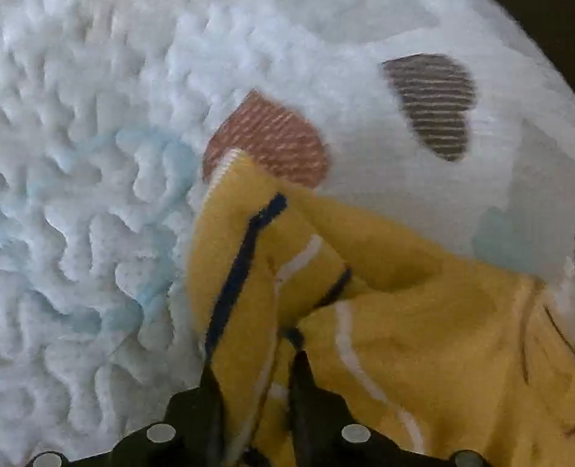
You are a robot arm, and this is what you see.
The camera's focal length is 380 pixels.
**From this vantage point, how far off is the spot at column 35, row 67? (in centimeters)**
The spot at column 35, row 67 sits about 15.2 cm away.

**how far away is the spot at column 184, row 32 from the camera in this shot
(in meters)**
Looks like 0.182 m.

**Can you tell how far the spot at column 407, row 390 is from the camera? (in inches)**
Approximately 4.6 in.

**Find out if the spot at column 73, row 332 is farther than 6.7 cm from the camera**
Yes.

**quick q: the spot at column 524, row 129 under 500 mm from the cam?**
Yes.

